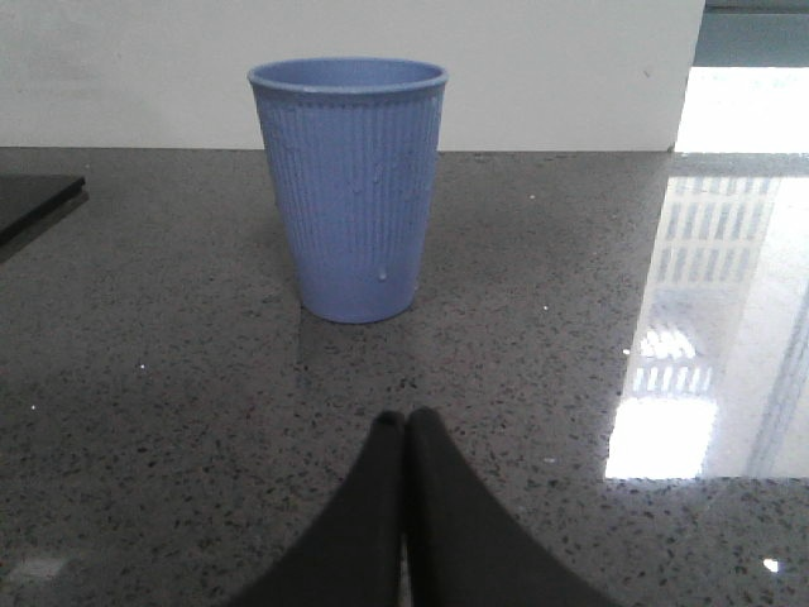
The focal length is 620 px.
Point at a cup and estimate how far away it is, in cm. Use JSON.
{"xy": [348, 190], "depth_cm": 23.1}
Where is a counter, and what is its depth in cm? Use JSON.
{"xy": [153, 381], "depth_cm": 24.6}
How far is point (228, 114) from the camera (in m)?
0.527
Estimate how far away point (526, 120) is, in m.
0.528
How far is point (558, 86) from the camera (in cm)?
51.4
